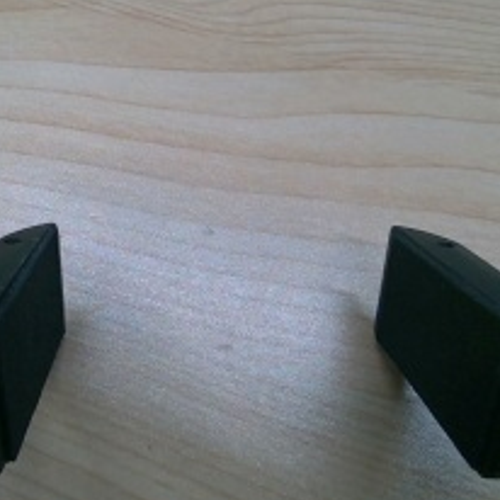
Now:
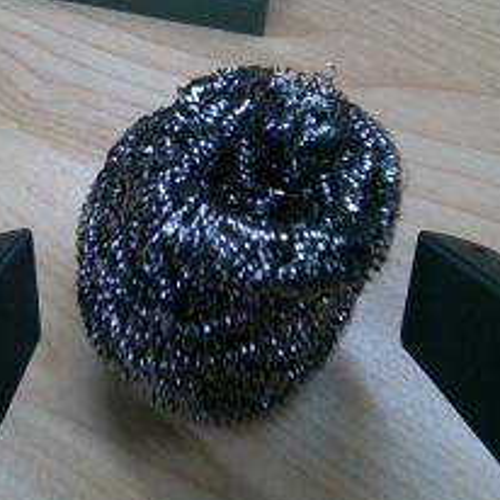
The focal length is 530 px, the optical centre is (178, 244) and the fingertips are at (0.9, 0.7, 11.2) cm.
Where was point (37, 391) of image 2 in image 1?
out of view
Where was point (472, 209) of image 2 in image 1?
[10, 116]
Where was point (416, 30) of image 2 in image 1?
out of view
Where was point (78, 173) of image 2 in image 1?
out of view
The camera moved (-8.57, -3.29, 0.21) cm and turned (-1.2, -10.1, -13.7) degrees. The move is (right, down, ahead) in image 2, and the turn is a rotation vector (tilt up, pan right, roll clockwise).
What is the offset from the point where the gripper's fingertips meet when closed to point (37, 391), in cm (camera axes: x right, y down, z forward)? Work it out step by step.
Match in image 1: out of view, so can't triangulate
Estimated depth ≈ 11.9 cm
Right of the camera = (x - centre x) * depth / focal length = (37 - 178) * 11.9 / 530 = -3.2 cm
Down from the camera = (y - centre y) * depth / focal length = (391 - 244) * 11.9 / 530 = 3.3 cm
From the fingertips = (right, down, depth) - fingertips = (-3.2, 3.3, 11.9) - (0.9, 0.7, 11.2) = (-4.1, 2.6, 0.7) cm
Would the fingertips close on that exact spot? no
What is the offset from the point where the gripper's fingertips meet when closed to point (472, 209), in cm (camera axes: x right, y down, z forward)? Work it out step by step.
Match in image 1: (10, 116)
Lens distortion: small
Without the rotation = (10, 116) rotated by (1.2, 10.1, 13.7) degrees = (142, 84)
Disparity in x = 142 - 472 = -330 px
Pixels from centre = 142 - 178 = -36 px
Depth = (focal length * move right - pixels from centre * move ahead) / disparity = (530 * (-8.57) - (-36) * 0.21) / (-330) = (-4542.1 - (-7.56)) / (-330) = -4534.54 / (-330) = 13.7 cm
Right of the camera = (x - centre x) * depth / focal length = (472 - 178) * 13.7 / 530 = 7.6 cm
Down from the camera = (y - centre y) * depth / focal length = (209 - 244) * 13.7 / 530 = -0.9 cm
From the fingertips = (right, down, depth) - fingertips = (7.6, -0.9, 13.7) - (0.9, 0.7, 11.2) = (6.7, -1.6, 2.5) cm
Would the fingertips close on that exact spot? no
